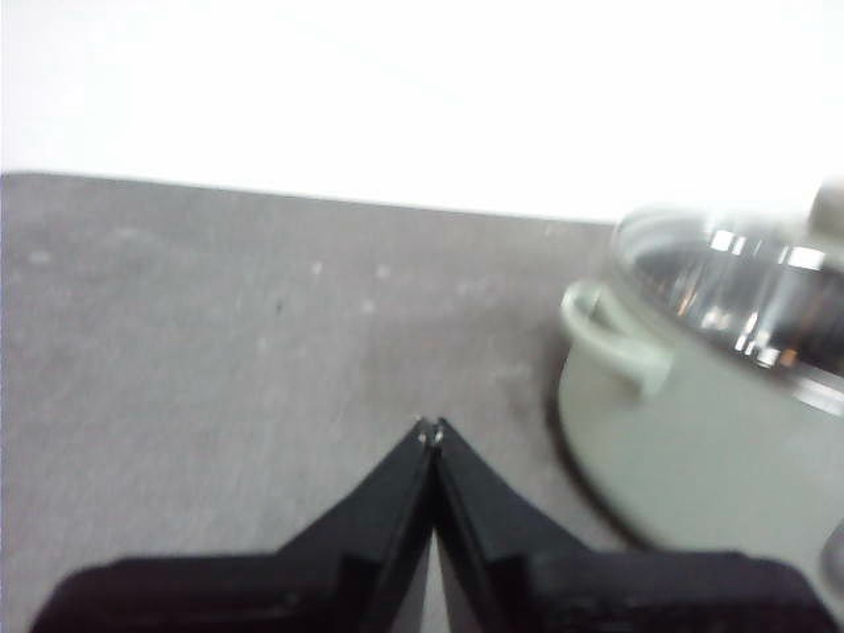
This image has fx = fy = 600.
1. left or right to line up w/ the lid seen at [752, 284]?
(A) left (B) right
B
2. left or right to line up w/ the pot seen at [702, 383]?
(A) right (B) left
A
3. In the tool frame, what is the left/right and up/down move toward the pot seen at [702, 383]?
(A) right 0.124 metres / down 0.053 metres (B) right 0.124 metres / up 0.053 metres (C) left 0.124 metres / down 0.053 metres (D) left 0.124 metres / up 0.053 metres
A
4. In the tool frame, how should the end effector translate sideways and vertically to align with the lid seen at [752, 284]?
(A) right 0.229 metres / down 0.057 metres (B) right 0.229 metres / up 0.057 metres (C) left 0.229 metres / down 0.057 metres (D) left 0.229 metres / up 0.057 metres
A
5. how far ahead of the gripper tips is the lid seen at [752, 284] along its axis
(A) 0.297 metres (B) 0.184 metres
A
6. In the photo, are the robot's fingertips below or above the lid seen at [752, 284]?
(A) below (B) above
A
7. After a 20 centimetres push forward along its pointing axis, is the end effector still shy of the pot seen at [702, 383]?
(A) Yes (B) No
B
